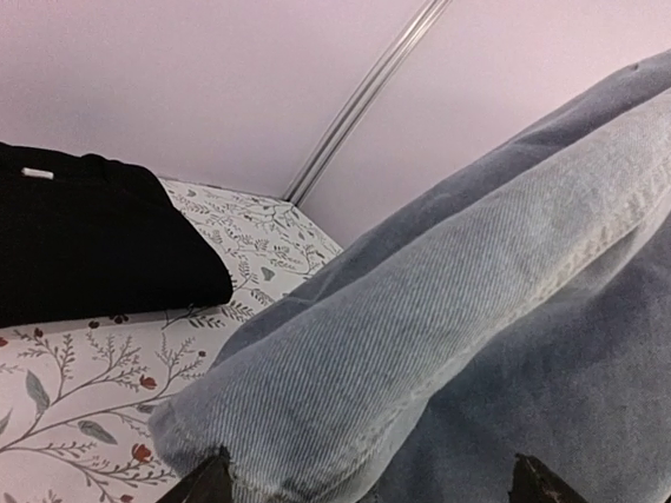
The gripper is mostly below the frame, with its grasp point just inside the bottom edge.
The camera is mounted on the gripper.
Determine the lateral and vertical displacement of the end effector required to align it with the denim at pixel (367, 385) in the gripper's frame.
Left: 0.1 centimeters, then up: 2.6 centimeters.
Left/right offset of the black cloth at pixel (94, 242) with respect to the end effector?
Left: 21.1 centimeters.
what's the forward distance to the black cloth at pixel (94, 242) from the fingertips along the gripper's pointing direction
18.1 centimeters.
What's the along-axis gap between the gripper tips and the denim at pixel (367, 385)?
0.8 centimeters.
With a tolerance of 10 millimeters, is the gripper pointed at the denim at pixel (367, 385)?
No.
